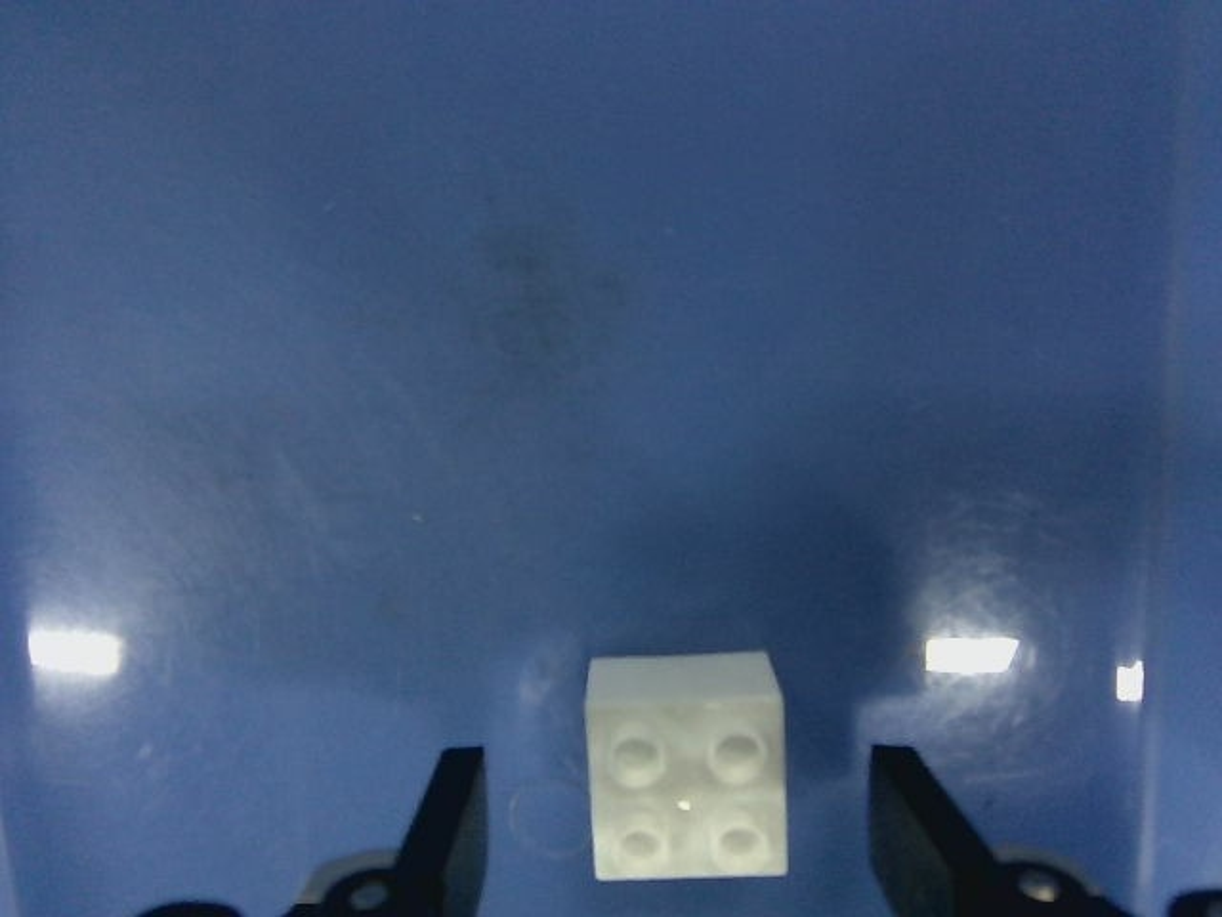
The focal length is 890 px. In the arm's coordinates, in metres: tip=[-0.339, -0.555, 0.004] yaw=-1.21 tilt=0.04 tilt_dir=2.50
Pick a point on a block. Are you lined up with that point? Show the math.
Block: pixel (684, 730)
Where the gripper would land: (684, 779)
Gap right in the picture ≈ 0.000 m
Gap up in the picture ≈ 0.015 m
Picture right, in the arm's axes = (cos(yaw), sin(yaw)) = (cos(-1.21), sin(-1.21)) = (0.353, -0.936)
Picture up, in the arm's axes = (-sin(yaw), cos(yaw)) = (0.936, 0.353)
Move = gap right · picture right + gap up · picture up = 0.000 · (0.353, -0.936) + 0.015 · (0.936, 0.353) = (0.014, 0.005) m
New position = tip + move = (-0.339, -0.555) + (0.014, 0.005) = (-0.325, -0.550) m
Length of the move = √(0.014² + 0.005²) = 0.015 m
Lined up (within 0.02 m)? 0.015 < 0.02, so yes
